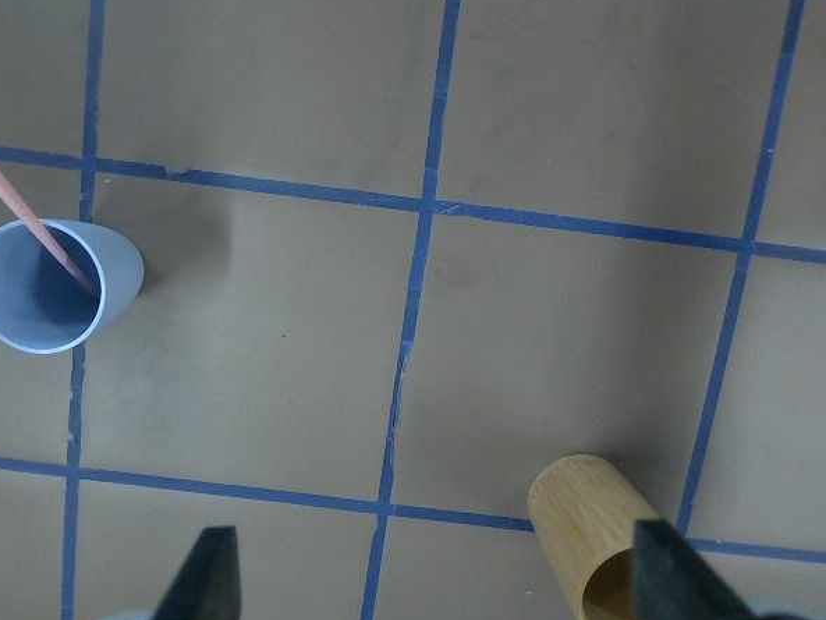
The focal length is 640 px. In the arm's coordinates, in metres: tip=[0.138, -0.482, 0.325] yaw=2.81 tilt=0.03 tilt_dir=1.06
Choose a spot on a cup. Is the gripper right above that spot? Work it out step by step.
Cup: pixel (32, 304)
Going straight down, the gripper lands at: (402, 330)
Offset right in the image ≈ -0.242 m
Offset up in the image ≈ 0.031 m
Image right, in the arm's axes = (cos(yaw), sin(yaw)) = (cos(2.81), sin(2.81)) = (-0.946, 0.326)
Image up, in the arm's axes = (-sin(yaw), cos(yaw)) = (-0.326, -0.946)
Move = offset right × image right + offset up × image up = -0.242 × (-0.946, 0.326) + 0.031 × (-0.326, -0.946) = (0.219, -0.108) m
Goal = tip + move = (0.138, -0.482) + (0.219, -0.108) = (0.357, -0.590) m
Distance to move = √(0.219² + (-0.108)²) = 0.244 m
Lined up (within 0.02 m)? 0.244 ≥ 0.02, so no
